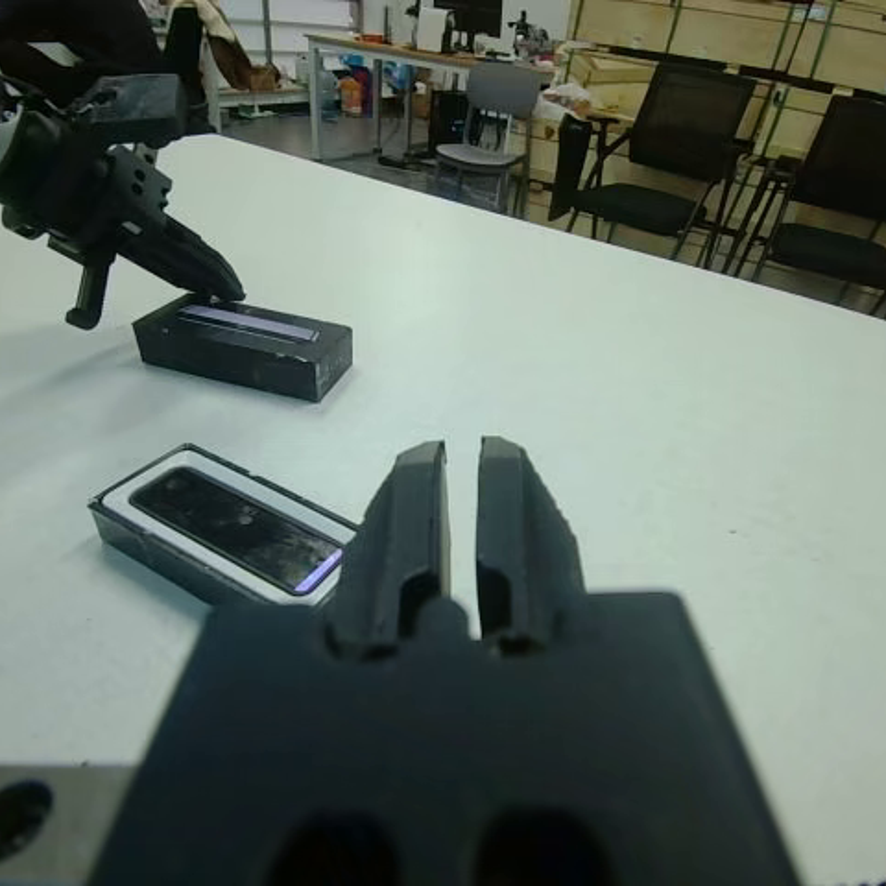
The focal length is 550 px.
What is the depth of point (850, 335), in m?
0.489
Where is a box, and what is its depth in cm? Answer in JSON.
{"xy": [275, 351], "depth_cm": 31.2}
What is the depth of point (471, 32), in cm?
341.9
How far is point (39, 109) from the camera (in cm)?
26.8
